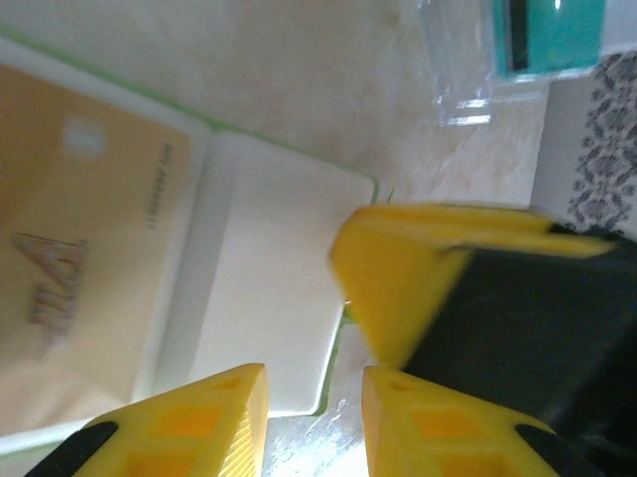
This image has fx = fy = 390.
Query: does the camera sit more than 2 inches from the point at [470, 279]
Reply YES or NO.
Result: YES
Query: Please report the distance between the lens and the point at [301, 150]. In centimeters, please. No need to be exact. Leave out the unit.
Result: 17
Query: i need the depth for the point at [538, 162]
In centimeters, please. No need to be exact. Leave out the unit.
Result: 57
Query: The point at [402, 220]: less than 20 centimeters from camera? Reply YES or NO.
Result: YES
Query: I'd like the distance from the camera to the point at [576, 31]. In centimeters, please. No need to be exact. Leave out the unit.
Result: 22
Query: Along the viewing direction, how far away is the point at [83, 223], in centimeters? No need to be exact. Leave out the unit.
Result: 10
